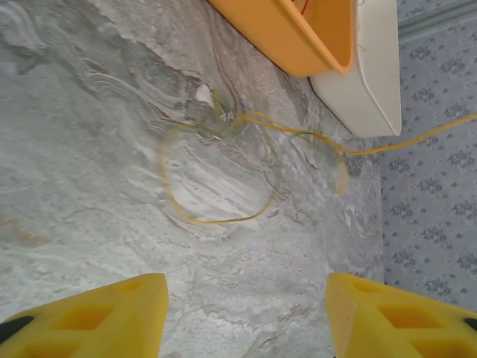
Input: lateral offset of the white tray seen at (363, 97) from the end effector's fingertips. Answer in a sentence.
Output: Centering the tool tip on the white tray seen at (363, 97) calls for a sideways translation of 0.164 metres right.
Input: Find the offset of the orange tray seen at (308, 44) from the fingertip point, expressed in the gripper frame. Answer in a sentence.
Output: The gripper-frame move from the fingertips to the orange tray seen at (308, 44) is 0.060 metres right, 0.068 metres up and 0.242 metres forward.
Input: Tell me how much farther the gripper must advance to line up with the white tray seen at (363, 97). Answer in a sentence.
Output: In the gripper's forward direction, the gap from the tips to the white tray seen at (363, 97) measures 0.349 metres.
